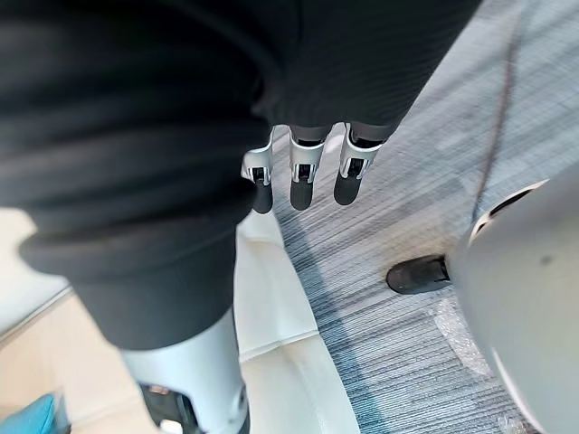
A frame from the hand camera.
the spot at x=269, y=263 camera distance (mm): 512
camera-to-spot at x=156, y=140 distance (mm): 47
the spot at x=420, y=345 distance from lens (mm): 532
the spot at x=518, y=274 depth (mm): 157
greater camera distance (the spot at x=225, y=267, the spot at x=529, y=336): spot at x=529, y=336
the spot at x=328, y=114 depth from viewpoint (mm): 85
